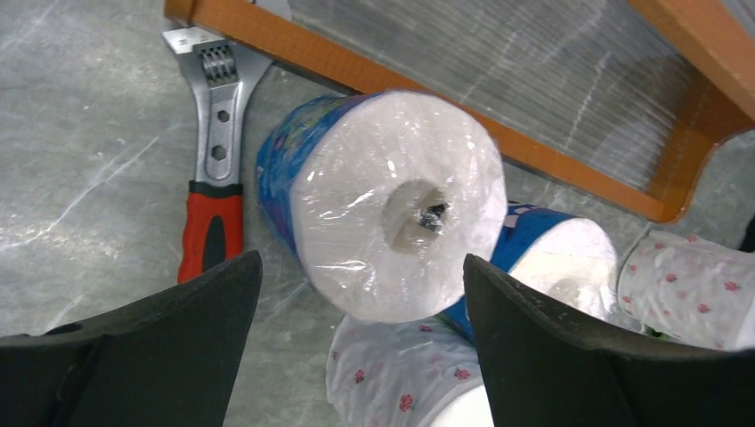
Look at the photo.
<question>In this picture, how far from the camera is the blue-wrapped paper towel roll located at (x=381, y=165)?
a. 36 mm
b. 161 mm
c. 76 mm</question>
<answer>b</answer>
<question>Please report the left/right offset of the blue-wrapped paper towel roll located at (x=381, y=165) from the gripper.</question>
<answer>8 mm to the right.</answer>
